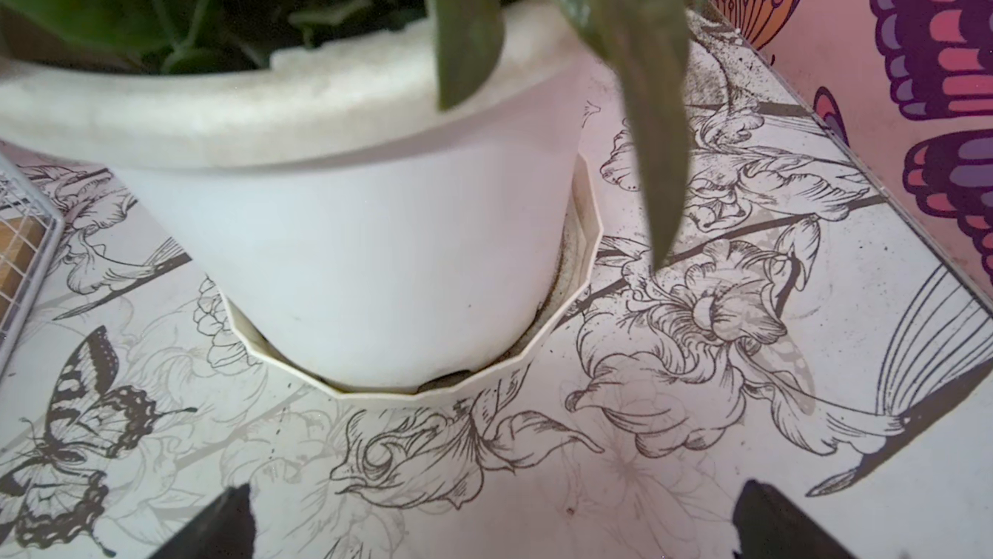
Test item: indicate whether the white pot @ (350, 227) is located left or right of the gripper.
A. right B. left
B.
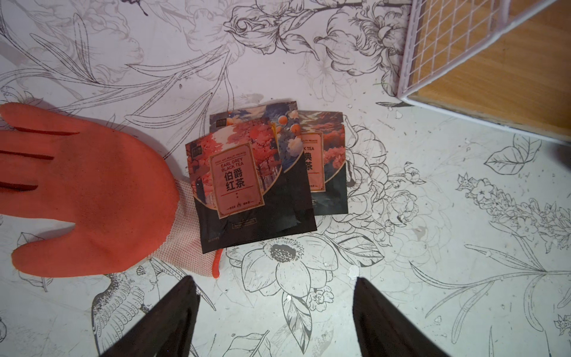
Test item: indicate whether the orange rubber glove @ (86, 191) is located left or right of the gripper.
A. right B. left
B.
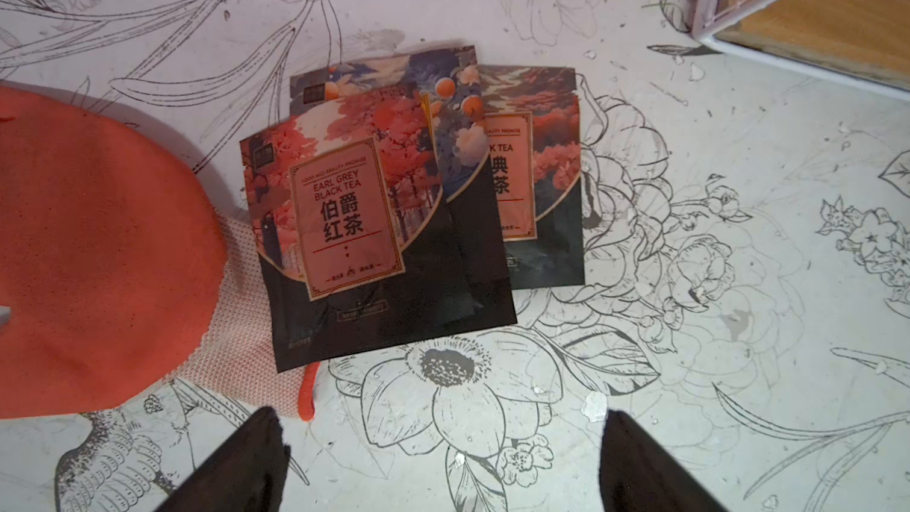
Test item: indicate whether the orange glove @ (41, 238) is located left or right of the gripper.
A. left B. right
A.
